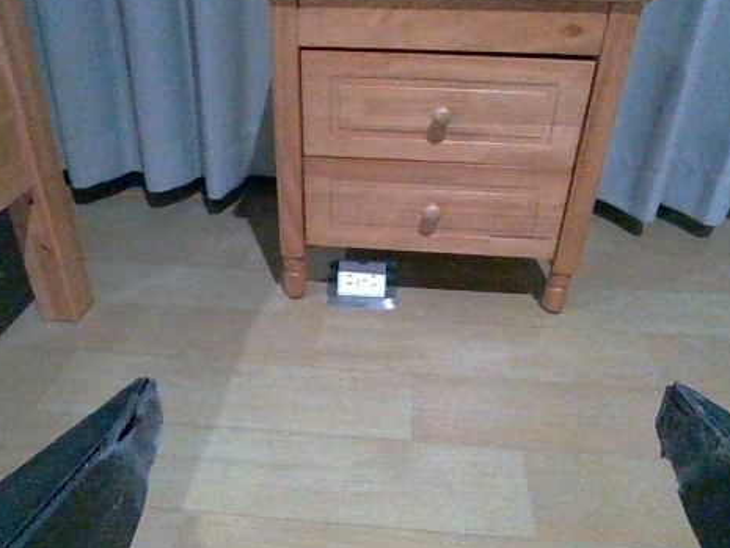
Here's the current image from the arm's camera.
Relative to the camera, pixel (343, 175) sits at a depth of 88.1 centimeters.
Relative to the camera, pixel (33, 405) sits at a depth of 80.4 centimeters.
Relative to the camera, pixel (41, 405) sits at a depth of 80.5 centimeters.
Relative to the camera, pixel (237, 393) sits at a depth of 83.8 centimeters.
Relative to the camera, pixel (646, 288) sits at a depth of 108.8 centimeters.
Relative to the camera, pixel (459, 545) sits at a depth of 65.1 centimeters.
